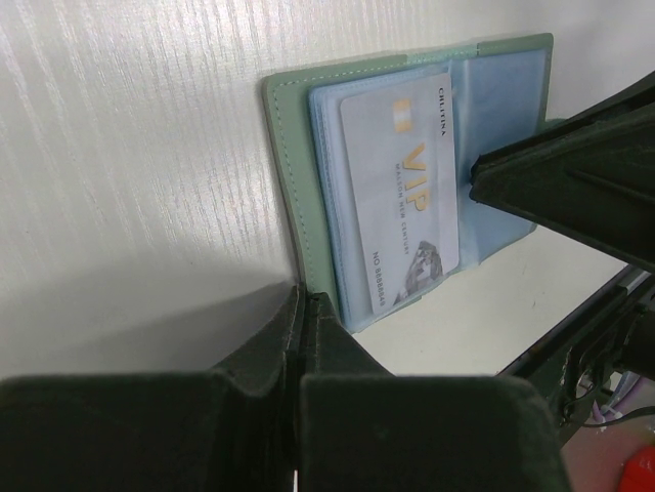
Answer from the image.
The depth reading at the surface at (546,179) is 154 mm.
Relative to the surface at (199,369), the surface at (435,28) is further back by 21 mm.
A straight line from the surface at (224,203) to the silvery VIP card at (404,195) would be 69 mm long.
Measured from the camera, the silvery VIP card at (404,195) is 155 mm away.
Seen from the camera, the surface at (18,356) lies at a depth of 104 mm.
